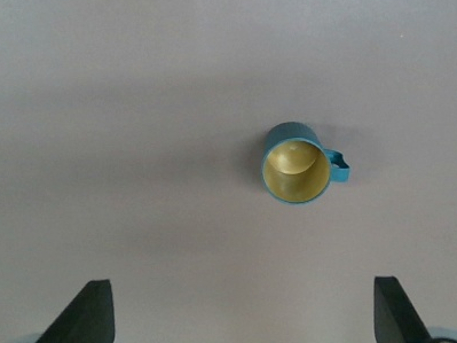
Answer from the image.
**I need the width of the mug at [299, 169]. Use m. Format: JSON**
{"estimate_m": 0.089}

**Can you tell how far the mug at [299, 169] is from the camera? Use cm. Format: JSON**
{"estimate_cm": 59.6}

